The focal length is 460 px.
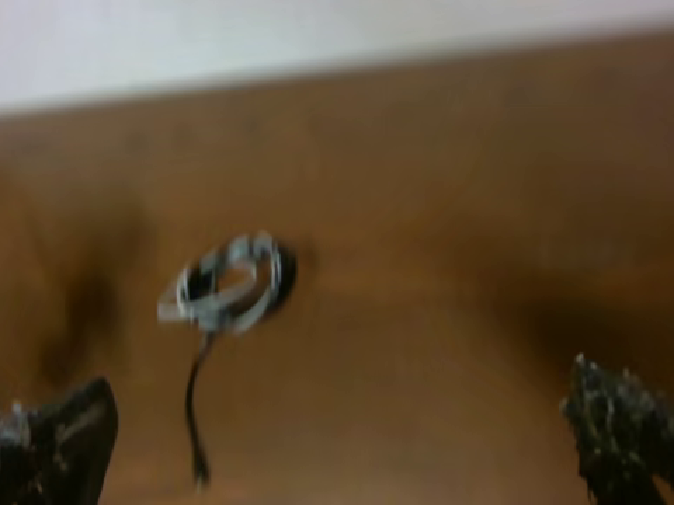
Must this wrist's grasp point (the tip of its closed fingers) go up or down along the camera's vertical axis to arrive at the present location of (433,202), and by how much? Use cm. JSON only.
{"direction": "up", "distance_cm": 8.5}

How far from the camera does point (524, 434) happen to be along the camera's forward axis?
34.1 centimetres

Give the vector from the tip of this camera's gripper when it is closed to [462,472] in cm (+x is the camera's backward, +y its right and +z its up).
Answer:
(-24.4, 9.5, -12.9)

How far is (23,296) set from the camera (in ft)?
1.795

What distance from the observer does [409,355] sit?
1.289 feet

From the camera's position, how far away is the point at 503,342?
37.9 cm

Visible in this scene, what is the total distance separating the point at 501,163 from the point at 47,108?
2.428 ft

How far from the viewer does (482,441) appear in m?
0.346

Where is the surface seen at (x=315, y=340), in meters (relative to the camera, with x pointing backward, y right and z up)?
(-0.423, -0.020, -0.081)

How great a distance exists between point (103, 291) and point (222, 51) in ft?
1.181

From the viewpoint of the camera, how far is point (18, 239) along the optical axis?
1.986 ft

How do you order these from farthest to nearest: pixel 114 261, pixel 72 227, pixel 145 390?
pixel 72 227, pixel 114 261, pixel 145 390

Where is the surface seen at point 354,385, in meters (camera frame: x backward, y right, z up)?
(-0.392, 0.015, -0.114)

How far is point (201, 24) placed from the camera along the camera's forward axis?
59.8cm

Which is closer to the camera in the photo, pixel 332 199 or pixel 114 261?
pixel 332 199

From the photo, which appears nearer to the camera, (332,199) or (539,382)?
(539,382)

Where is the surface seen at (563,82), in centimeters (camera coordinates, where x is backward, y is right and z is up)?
(-50.4, 25.1, 18.9)

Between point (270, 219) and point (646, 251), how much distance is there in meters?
0.361

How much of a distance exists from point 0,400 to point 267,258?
32.4 cm

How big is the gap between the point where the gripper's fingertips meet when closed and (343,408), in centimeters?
30.5

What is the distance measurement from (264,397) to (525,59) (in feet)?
1.564

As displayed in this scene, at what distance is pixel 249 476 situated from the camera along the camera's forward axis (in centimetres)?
37.5

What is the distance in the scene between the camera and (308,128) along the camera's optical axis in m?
0.571

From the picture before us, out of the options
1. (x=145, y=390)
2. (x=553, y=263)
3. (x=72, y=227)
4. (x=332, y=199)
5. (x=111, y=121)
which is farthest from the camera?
(x=111, y=121)

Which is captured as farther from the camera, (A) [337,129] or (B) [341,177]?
(A) [337,129]

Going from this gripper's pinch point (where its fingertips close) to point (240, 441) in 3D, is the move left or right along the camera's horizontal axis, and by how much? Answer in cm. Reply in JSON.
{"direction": "left", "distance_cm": 8.1}

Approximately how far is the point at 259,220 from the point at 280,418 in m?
0.220
